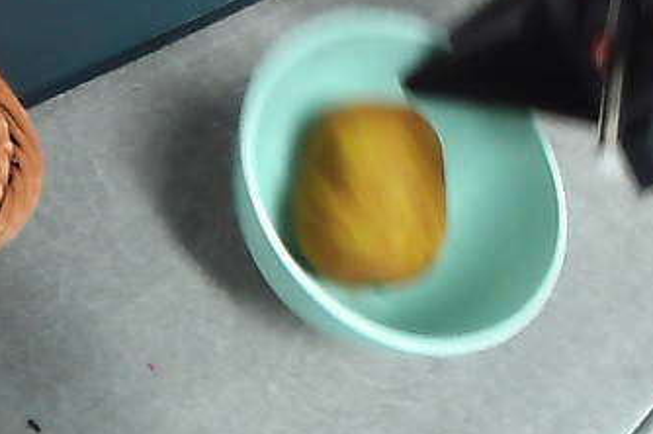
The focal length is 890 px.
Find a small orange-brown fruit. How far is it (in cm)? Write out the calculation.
Location: (372, 196)
Opposite edges: (368, 104), (368, 282)
Apparent size = 282 - 104 = 178 px
Physical size ≈ 6.6 cm
Distance = focal length * physical size / apparent size = 890 * 6.6 / 178 = 33.0 cm
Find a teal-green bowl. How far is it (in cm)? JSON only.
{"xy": [489, 284], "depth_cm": 35.4}
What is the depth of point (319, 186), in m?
0.323
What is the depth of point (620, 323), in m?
0.415
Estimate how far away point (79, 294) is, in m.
0.312
